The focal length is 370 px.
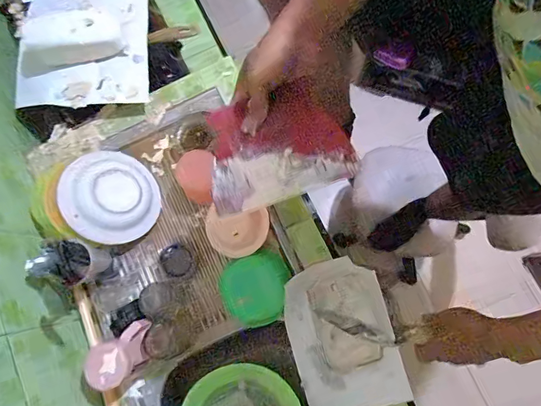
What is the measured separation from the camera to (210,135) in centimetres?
88.0

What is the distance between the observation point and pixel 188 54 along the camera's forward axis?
3.636 ft

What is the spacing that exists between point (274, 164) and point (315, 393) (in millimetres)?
564

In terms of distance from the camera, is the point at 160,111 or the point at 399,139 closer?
the point at 160,111

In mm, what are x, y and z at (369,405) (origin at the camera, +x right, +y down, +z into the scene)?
(202, 414, 754)

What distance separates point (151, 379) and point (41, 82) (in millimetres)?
729

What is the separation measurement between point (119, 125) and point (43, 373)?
54.6 cm

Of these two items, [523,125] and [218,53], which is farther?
[218,53]

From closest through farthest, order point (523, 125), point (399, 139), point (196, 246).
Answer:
1. point (523, 125)
2. point (196, 246)
3. point (399, 139)

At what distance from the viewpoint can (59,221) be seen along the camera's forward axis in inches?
31.22

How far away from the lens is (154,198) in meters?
0.82

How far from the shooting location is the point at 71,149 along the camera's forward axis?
0.89 metres

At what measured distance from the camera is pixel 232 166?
1.445 ft

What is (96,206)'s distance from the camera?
76.1 centimetres

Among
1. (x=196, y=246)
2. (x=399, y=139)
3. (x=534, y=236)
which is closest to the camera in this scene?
(x=196, y=246)

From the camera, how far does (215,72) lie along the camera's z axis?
91.0 centimetres

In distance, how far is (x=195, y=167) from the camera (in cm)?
72.7

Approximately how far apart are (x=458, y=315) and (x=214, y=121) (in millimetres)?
642

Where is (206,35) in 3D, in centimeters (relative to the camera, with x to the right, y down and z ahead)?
(-19.3, -50.5, 111.2)

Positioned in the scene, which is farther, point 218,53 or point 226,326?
point 218,53

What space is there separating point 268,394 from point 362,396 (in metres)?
0.20

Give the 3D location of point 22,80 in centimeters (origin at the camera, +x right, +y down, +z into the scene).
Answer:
(-59.1, -29.2, 87.7)

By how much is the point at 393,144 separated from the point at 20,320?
3.864ft
